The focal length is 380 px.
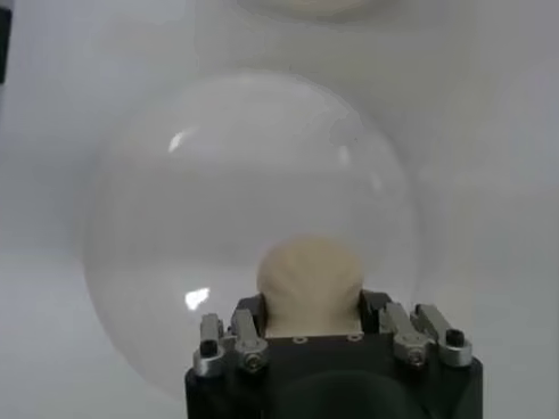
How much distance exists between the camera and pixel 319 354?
152mm

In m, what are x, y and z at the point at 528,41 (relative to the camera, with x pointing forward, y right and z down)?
(0.430, 0.294, -0.198)

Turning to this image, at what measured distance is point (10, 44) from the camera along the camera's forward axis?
36.0 cm

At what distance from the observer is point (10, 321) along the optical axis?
34.3 centimetres

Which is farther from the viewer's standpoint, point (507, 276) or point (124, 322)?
point (507, 276)

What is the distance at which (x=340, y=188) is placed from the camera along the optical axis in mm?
384

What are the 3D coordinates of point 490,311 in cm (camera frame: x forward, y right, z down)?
(40.1, 23.3, 11.3)

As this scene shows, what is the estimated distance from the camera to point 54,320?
0.348 m

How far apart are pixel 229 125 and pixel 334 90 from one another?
0.392 feet

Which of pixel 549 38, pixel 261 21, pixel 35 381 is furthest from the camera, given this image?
pixel 549 38

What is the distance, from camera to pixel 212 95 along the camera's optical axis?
0.361 meters

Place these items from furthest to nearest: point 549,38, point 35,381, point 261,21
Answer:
point 549,38 → point 261,21 → point 35,381

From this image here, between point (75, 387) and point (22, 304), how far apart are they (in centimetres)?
9.0

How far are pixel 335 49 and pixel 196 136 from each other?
176 mm

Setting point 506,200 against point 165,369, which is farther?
point 506,200

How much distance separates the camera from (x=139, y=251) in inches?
14.00

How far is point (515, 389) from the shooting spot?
0.399 meters

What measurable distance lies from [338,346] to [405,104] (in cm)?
32.5

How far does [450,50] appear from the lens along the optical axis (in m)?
0.418

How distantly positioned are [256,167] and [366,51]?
177mm

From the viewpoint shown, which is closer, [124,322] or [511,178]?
[124,322]

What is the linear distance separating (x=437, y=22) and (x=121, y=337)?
468 mm

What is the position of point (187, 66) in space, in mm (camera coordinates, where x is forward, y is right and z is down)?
(381, -92, -143)
